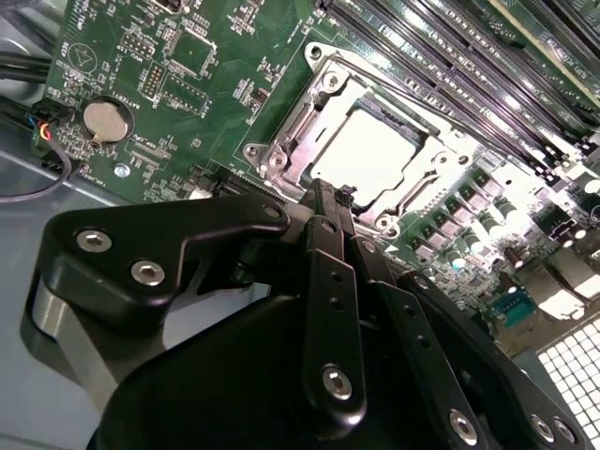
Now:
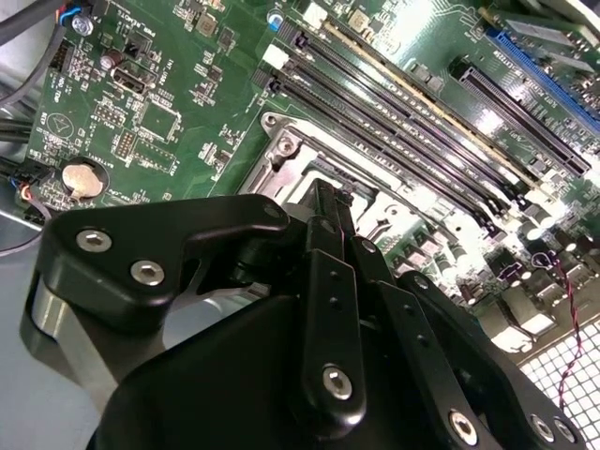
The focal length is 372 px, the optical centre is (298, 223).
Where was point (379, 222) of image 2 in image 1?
[425, 173]
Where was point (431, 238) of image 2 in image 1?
[479, 192]
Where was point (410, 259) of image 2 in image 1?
[455, 215]
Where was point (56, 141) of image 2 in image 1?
[78, 76]
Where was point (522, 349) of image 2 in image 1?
[573, 315]
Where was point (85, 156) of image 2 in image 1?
[109, 94]
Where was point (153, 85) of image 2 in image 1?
[187, 9]
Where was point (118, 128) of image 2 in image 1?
[146, 62]
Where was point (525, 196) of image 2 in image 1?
[590, 139]
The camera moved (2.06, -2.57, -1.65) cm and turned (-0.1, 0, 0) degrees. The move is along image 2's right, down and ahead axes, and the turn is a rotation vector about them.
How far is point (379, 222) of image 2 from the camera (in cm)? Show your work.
Same point in image 1: (425, 173)
Lens distortion: small
With the camera's turn undone = (425, 173) rotated by (0.1, 0, 0) degrees = (425, 172)
Disparity in y = 172 - 222 = -50 px
Pixels from centre = 172 - 223 = -51 px
Depth = (focal length · move down - pixels from centre · move ahead) / disparity = (372 · (-2.57) - (-51) · (-1.65)) / (-50) = (-956.04 - 84.15) / (-50) = -1040.19 / (-50) = 20.8 cm
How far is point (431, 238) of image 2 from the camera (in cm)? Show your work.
Same point in image 1: (479, 192)
Lens distortion: small
With the camera's turn undone = (479, 192) rotated by (0.1, 0, 0) degrees = (479, 191)
Disparity in x = 479 - 431 = 48 px
Pixels from centre = 479 - 298 = 181 px
Depth = (focal length · move right - pixels from centre · move ahead) / disparity = (372 · 2.06 - 181 · (-1.65)) / 48 = (766.32 - (-298.65)) / 48 = 1064.97 / 48 = 22.2 cm
